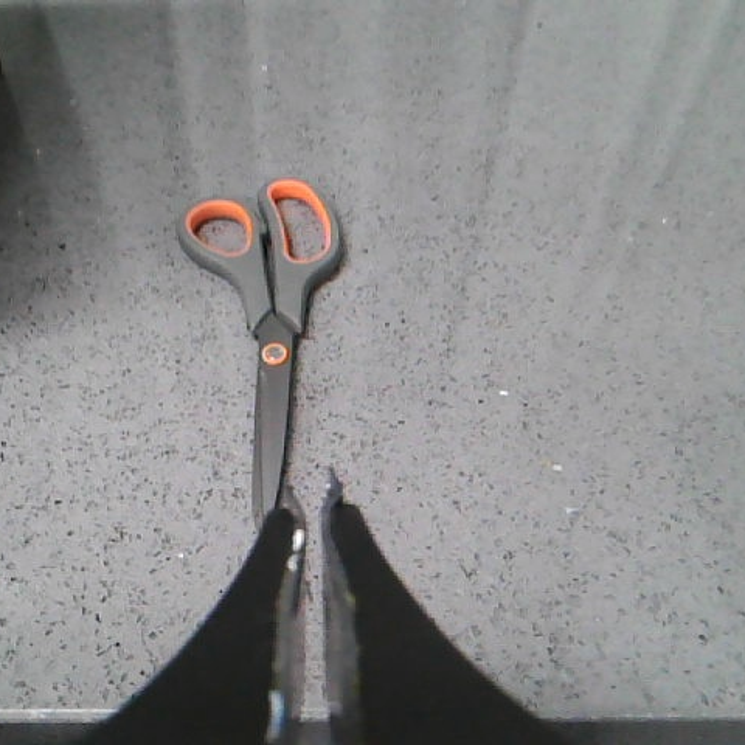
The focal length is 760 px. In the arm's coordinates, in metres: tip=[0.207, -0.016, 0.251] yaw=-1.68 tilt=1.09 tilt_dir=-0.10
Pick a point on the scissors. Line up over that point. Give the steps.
Scissors: at (267, 295)
Going straight down, the gripper lands: below the image
Gap right in the image: about -0.020 m
Gap up in the image: about 0.192 m
Image right, in the arm's axes = (cos(yaw), sin(yaw)) = (cos(-1.68), sin(-1.68)) = (-0.109, -0.994)
Image up, in the arm's axes = (-sin(yaw), cos(yaw)) = (0.994, -0.109)
Move = gap right * image right + gap up * image up = -0.020 * (-0.109, -0.994) + 0.192 * (0.994, -0.109) = (0.193, -0.001) m
New position = tip + move = (0.207, -0.016) + (0.193, -0.001) = (0.400, -0.017) m
Distance to move = sqrt(0.193^2 + (-0.001)^2) = 0.193 m
Already lined up (within 0.02 m)? 0.193 >= 0.02, so no
